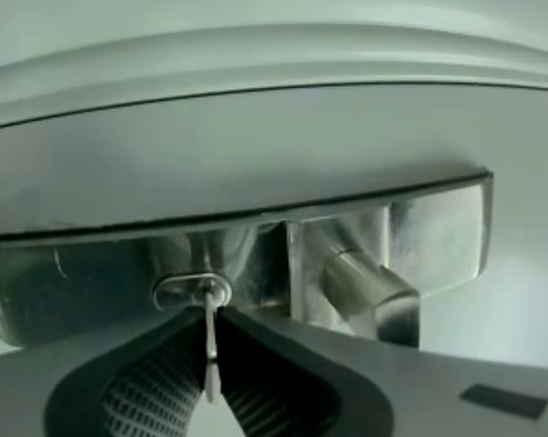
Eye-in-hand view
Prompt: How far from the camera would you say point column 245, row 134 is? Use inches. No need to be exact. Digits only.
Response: 5

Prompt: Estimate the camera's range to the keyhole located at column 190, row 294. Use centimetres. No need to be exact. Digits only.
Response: 13

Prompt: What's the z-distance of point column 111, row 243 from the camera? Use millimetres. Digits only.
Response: 116

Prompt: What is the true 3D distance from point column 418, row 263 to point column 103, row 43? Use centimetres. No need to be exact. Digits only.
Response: 21

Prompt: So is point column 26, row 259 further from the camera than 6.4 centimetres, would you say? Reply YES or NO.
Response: YES

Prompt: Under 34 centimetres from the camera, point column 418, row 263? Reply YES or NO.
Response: YES

